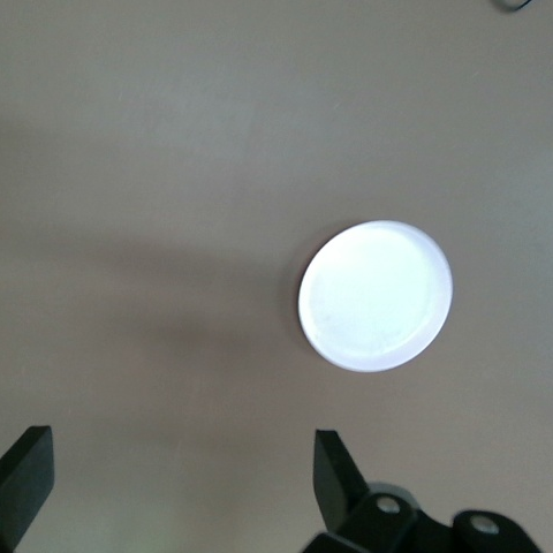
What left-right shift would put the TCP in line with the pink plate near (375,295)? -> 8.2 inches to the right.
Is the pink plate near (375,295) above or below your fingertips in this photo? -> Above.
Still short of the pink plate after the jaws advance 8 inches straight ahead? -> Yes.
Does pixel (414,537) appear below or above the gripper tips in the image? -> Below.
